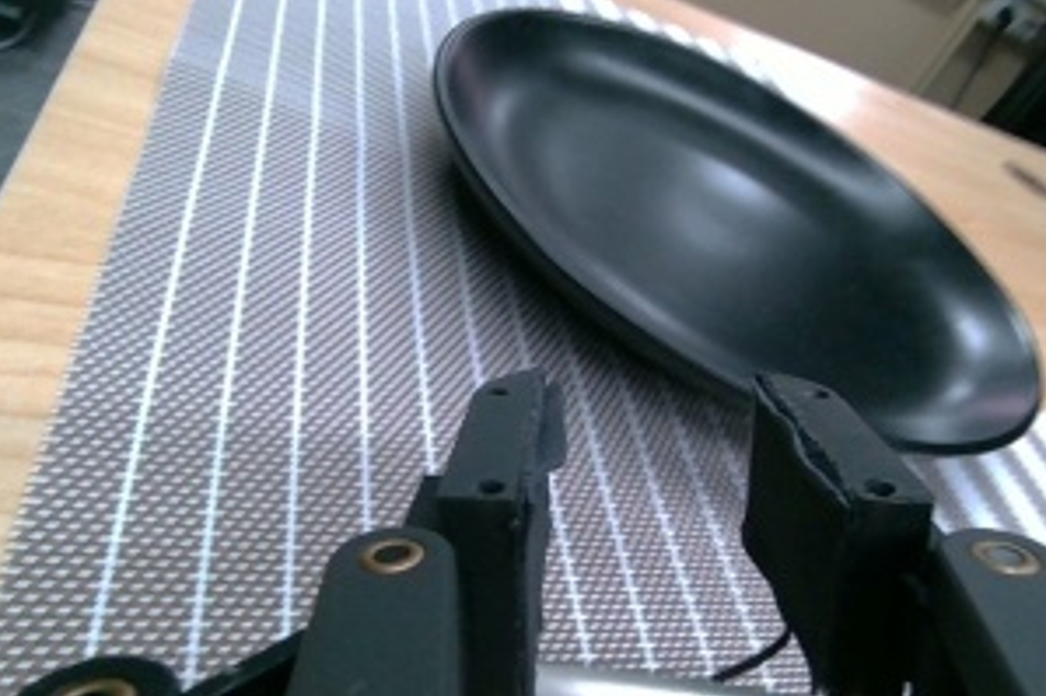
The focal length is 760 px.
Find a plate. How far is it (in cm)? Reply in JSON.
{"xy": [715, 225], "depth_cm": 26.4}
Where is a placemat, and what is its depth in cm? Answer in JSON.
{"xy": [313, 309], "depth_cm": 16.6}
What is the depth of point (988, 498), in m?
0.23
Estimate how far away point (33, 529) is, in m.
0.11
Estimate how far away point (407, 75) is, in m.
0.26
